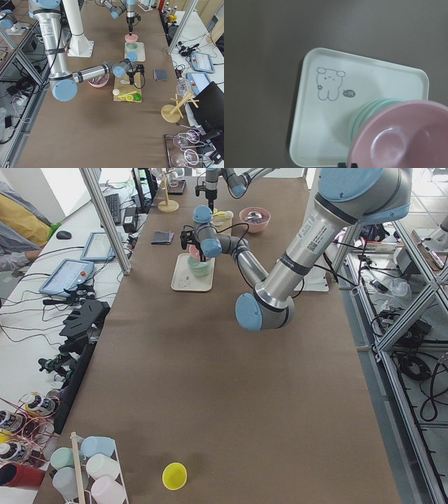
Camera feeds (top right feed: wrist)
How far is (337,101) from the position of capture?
0.311 metres

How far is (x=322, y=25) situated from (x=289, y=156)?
243 millimetres

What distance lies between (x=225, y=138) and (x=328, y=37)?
0.794 feet

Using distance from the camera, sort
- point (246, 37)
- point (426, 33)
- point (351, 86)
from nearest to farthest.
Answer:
point (246, 37) → point (351, 86) → point (426, 33)

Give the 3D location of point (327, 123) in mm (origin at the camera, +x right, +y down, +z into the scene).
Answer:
(-16, 71, 303)

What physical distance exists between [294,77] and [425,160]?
239 millimetres

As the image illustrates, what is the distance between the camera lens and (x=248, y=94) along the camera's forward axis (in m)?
0.264

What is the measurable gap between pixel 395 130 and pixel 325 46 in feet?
0.623

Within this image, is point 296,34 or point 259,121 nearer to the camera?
point 259,121

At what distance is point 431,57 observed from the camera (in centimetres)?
39.6

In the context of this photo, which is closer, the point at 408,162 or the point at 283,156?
the point at 408,162

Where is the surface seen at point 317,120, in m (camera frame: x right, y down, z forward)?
(-0.034, 0.065, 0.297)

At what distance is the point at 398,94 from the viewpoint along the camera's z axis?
0.357 meters

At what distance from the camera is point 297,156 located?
0.281 meters

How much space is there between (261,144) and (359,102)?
189mm

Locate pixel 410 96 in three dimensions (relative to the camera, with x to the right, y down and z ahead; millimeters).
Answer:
(167, 25, 367)

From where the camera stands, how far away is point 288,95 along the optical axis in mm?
283

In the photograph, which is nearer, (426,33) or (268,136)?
(268,136)

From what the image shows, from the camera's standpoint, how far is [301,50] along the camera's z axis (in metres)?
0.294

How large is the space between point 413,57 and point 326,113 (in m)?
0.241

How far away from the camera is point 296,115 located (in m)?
0.286

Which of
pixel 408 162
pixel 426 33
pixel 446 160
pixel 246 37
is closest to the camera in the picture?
pixel 446 160

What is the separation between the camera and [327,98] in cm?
30.5
